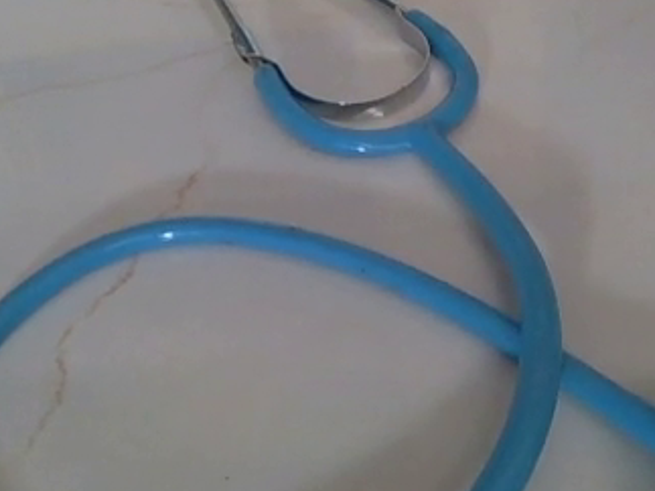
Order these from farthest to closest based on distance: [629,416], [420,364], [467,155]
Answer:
[467,155]
[420,364]
[629,416]

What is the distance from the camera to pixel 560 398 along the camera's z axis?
176 millimetres

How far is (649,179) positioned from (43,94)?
0.679 feet

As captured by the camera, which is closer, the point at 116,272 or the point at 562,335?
the point at 562,335

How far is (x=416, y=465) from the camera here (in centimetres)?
17.2

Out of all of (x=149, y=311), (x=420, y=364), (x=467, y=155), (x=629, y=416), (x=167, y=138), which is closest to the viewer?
(x=629, y=416)

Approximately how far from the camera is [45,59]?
30.1 cm

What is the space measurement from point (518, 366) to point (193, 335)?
0.080 metres

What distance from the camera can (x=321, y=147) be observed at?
241 mm

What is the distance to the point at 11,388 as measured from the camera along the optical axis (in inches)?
7.97

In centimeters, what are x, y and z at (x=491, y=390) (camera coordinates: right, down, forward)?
(3.7, 3.2, 18.0)

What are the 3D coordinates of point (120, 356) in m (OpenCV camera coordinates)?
(-0.052, 0.028, 0.204)

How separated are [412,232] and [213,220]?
2.17 inches

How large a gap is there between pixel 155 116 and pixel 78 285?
0.072m

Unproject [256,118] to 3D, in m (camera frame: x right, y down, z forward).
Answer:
(-0.023, -0.041, 0.258)

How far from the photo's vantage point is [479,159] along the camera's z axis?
9.12 inches

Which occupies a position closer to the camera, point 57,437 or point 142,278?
point 57,437

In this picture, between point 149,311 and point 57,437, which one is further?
point 149,311

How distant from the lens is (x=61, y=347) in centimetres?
20.8

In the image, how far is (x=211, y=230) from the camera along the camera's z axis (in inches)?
8.68

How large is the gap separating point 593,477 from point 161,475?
9.3 centimetres

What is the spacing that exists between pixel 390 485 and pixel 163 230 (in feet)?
0.315

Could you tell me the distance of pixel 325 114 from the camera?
0.821 feet
